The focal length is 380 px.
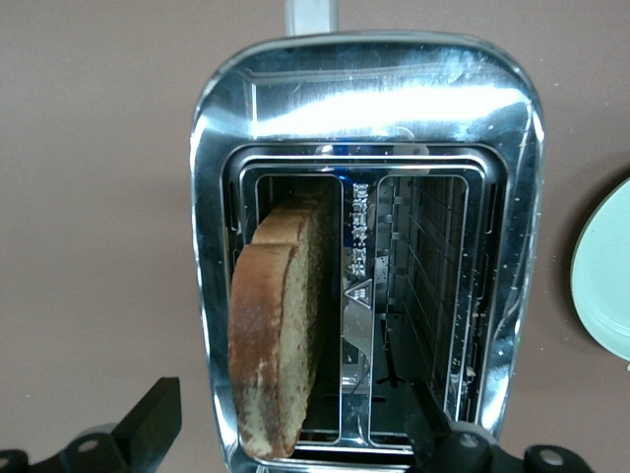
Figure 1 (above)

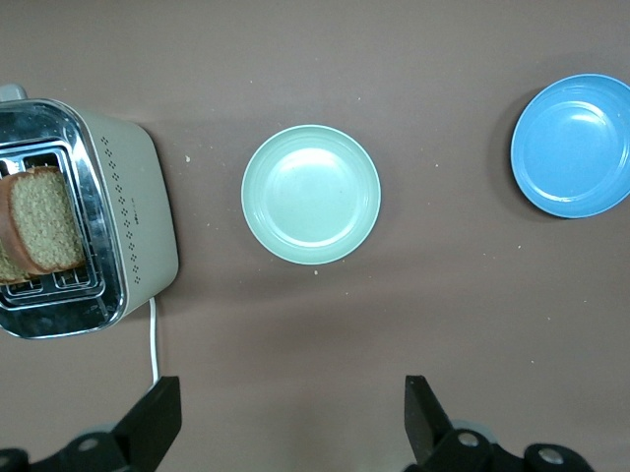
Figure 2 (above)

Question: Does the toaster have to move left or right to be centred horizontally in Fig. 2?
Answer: right

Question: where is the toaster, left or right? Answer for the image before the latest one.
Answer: right

